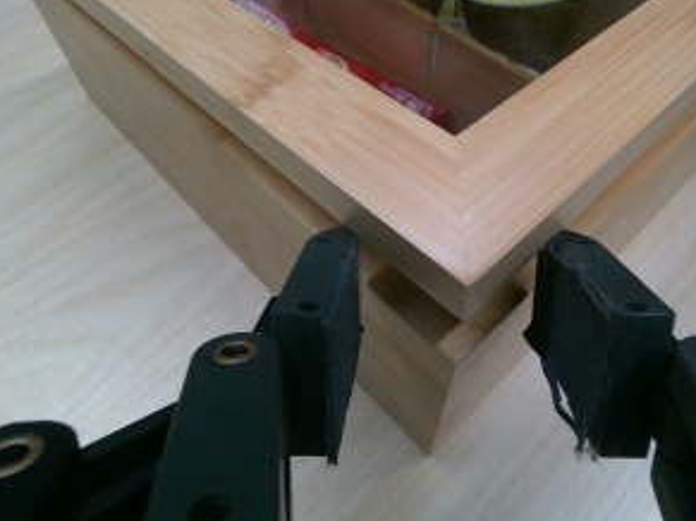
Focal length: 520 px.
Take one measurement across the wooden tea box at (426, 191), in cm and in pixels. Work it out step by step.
True size ~ 13.3 cm
Edges: (426, 13), (426, 448)
Size in the image = 448 - 13 = 435 px
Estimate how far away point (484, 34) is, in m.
0.175
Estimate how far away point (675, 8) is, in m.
0.140
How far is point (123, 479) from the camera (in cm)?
6.3
